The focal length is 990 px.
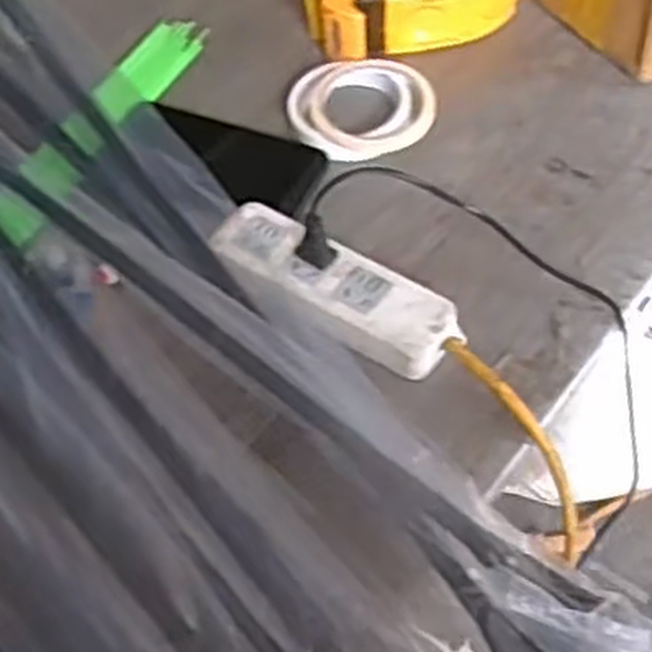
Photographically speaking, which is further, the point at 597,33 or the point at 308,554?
the point at 597,33

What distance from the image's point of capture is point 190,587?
50.5cm

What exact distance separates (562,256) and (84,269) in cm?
31.8

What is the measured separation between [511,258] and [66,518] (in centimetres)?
33.0

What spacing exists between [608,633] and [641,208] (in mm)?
322

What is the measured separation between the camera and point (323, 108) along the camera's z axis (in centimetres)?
73.6

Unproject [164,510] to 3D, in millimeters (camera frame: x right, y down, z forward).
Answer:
(-85, 97, 529)

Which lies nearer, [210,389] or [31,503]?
[31,503]

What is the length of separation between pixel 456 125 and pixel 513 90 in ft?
0.201

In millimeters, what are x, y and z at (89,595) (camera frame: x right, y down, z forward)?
(-119, 136, 506)

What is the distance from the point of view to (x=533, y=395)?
606 mm

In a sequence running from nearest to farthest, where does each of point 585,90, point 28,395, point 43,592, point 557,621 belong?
point 557,621
point 43,592
point 28,395
point 585,90

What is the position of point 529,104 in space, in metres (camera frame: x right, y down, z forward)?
(0.156, -0.170, 0.747)

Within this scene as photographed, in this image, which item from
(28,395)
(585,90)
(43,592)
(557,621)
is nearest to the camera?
(557,621)

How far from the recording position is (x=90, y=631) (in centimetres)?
49.8

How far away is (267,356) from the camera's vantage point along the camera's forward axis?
0.581 m

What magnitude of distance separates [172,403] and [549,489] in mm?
888

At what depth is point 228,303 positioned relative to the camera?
61.4 cm

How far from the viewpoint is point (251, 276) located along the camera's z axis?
0.632 metres

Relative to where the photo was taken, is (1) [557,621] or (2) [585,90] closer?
(1) [557,621]

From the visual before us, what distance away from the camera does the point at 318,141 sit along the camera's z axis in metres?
0.728

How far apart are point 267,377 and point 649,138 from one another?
351mm

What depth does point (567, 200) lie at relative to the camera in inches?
27.24
